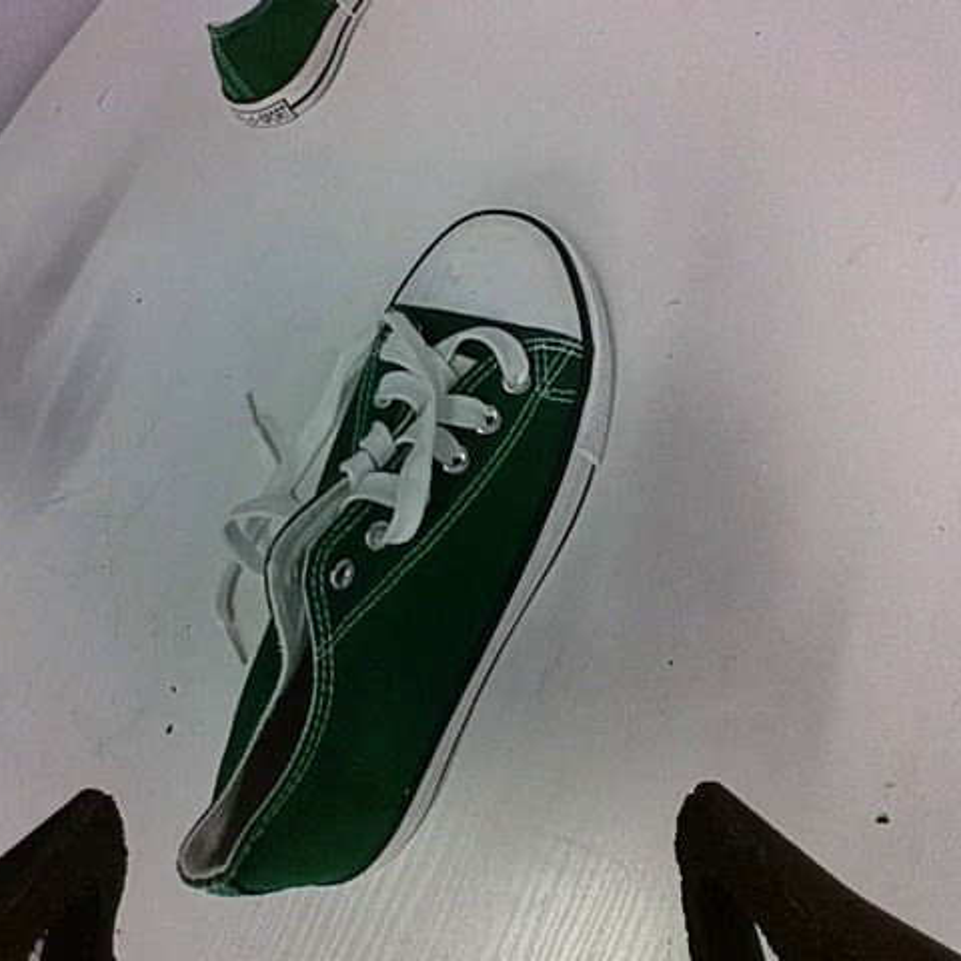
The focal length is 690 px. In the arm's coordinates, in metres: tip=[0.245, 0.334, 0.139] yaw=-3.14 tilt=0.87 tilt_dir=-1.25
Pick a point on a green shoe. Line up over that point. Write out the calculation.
Green shoe: pixel (459, 429)
Going straight down, the gripper lands at: (553, 765)
Error right in the image: about -0.019 m
Error up in the image: about 0.110 m
Image right, in the arm's axes = (cos(yaw), sin(yaw)) = (cos(-3.14), sin(-3.14)) = (-1.000, -0.002)
Image up, in the arm's axes = (-sin(yaw), cos(yaw)) = (0.002, -1.000)
Move = error right * image right + error up * image up = -0.019 * (-1.000, -0.002) + 0.110 * (0.002, -1.000) = (0.019, -0.110) m
New position = tip + move = (0.245, 0.334) + (0.019, -0.110) = (0.264, 0.224) m
Distance to move = sqrt(0.019^2 + (-0.110)^2) = 0.112 m
Lined up already (within 0.02 m)? 0.112 >= 0.02, so no
